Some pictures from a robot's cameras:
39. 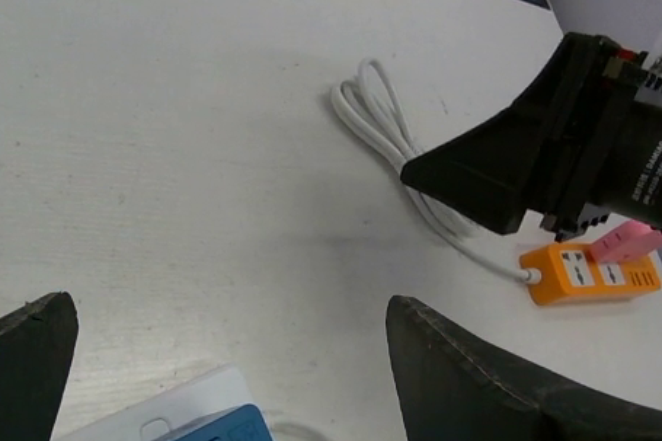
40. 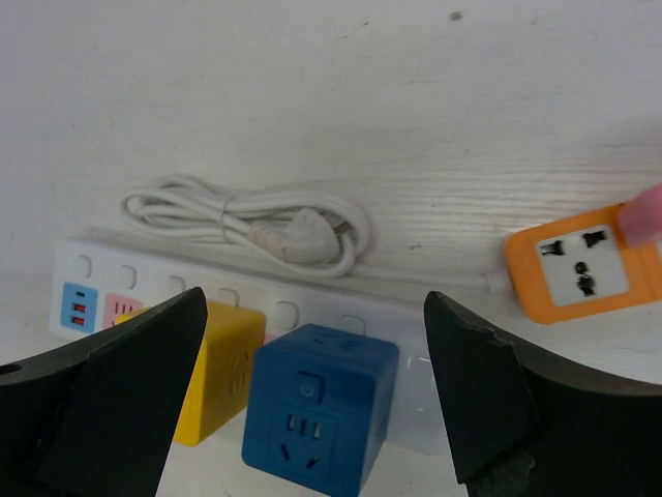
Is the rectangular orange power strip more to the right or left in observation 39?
right
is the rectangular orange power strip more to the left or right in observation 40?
right
